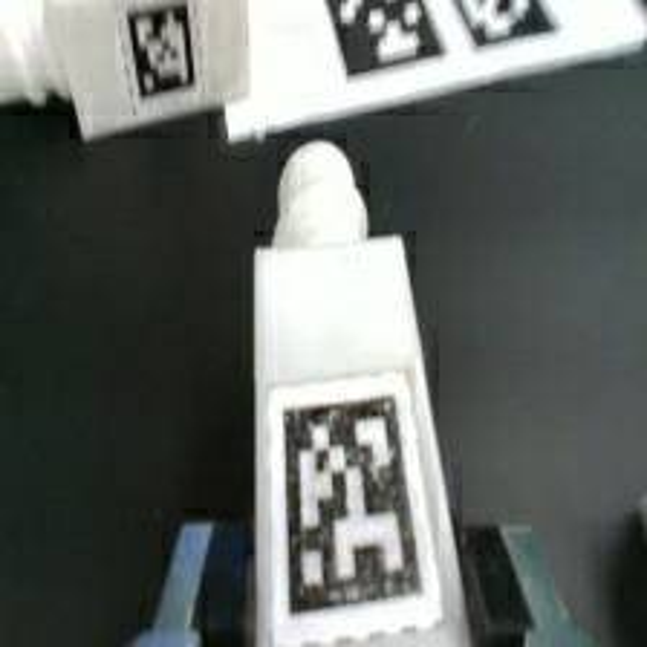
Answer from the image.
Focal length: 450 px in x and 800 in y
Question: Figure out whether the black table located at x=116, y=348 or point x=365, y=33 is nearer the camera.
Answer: That's the black table located at x=116, y=348.

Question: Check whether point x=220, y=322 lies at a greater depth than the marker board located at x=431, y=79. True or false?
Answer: false

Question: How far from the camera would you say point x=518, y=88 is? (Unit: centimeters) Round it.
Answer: The depth is 20 cm.

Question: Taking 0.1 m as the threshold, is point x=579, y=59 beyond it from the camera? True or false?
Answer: true

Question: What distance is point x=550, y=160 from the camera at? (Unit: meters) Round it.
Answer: Around 0.19 m.

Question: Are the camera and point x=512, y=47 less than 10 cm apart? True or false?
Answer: false

